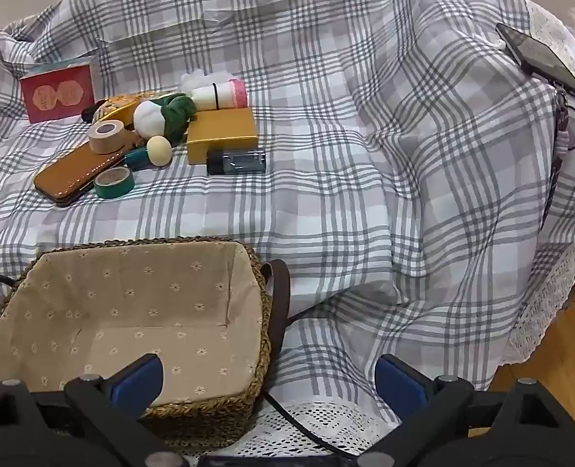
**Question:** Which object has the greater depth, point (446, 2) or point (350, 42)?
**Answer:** point (350, 42)

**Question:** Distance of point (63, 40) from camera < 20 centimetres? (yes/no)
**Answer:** No.

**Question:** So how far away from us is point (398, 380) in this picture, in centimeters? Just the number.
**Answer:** 11

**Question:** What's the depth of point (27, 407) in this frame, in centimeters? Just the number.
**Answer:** 6

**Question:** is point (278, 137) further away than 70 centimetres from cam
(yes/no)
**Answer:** No.

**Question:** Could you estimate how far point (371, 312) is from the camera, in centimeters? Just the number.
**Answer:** 36

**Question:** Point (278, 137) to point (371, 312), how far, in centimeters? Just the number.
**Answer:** 26

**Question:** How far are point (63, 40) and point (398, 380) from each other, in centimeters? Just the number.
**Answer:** 72

